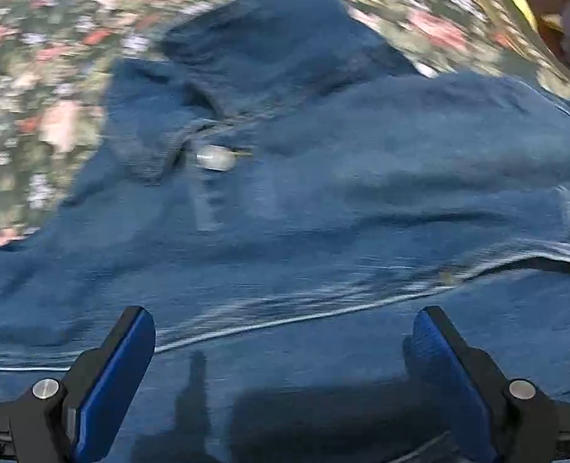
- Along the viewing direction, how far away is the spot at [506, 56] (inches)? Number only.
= 9.6
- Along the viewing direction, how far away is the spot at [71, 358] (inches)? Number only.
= 7.5
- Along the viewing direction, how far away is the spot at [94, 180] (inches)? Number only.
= 9.2
